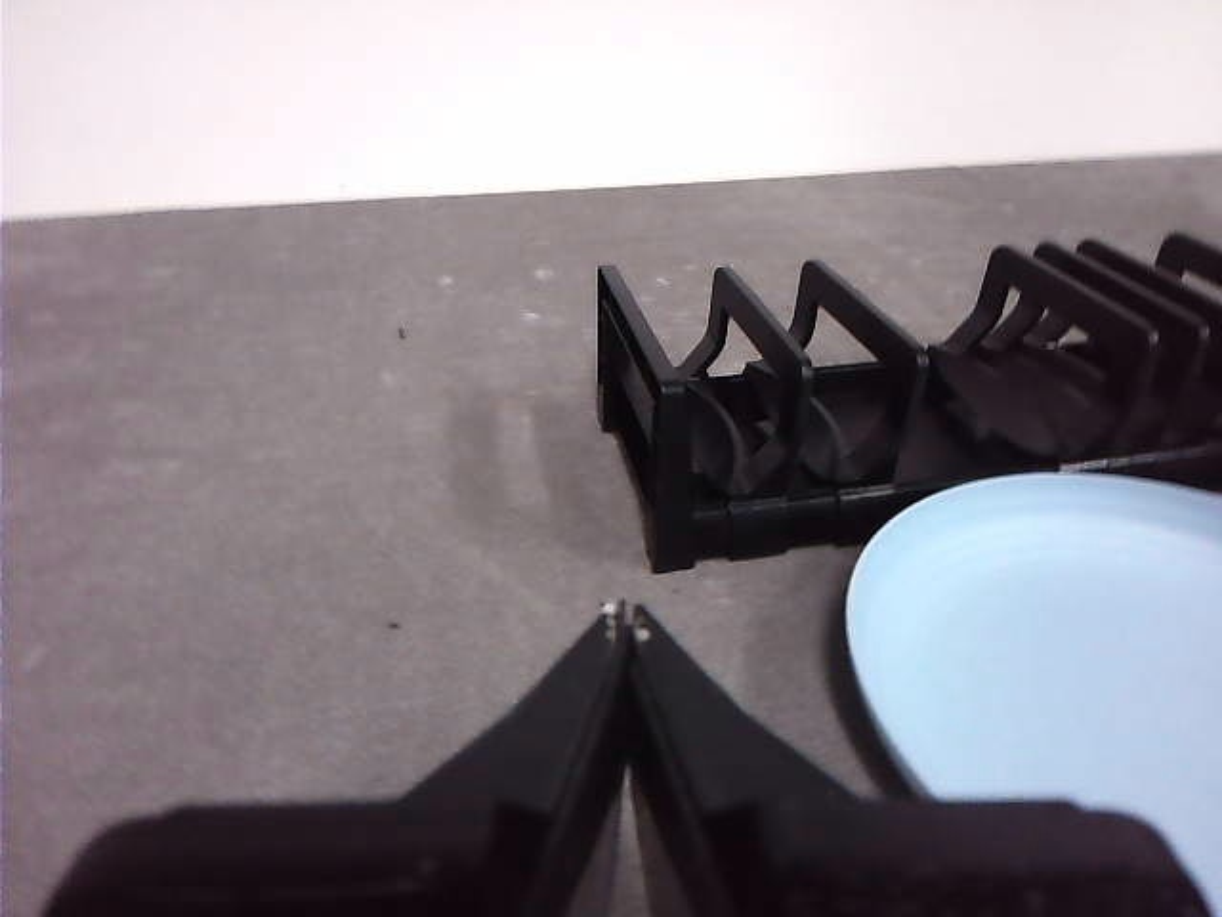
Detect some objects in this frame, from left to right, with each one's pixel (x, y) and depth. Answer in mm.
black dish rack: [1020, 379]; 405 mm
light blue plate: [1030, 635]; 300 mm

